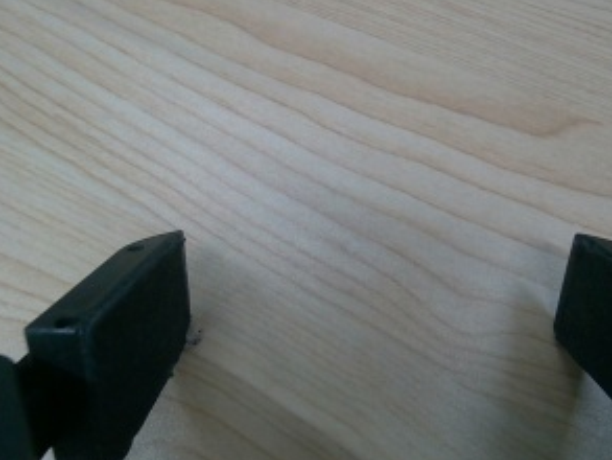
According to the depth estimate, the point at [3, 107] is 0.14 meters from the camera.
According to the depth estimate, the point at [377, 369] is 0.10 meters from the camera.
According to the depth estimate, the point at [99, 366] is 0.06 meters from the camera.
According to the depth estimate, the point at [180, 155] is 0.13 meters from the camera.
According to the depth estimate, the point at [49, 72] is 0.14 meters from the camera.
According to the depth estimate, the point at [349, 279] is 0.11 meters from the camera.
